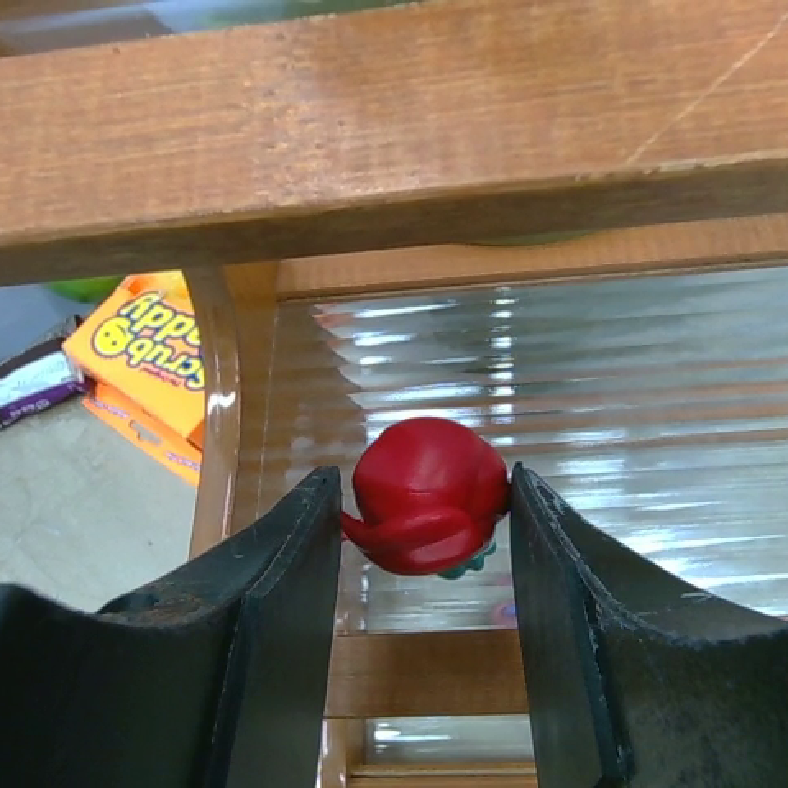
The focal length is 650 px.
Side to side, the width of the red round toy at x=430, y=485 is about 32 millimeters.
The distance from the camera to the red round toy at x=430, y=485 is 130 millimeters.
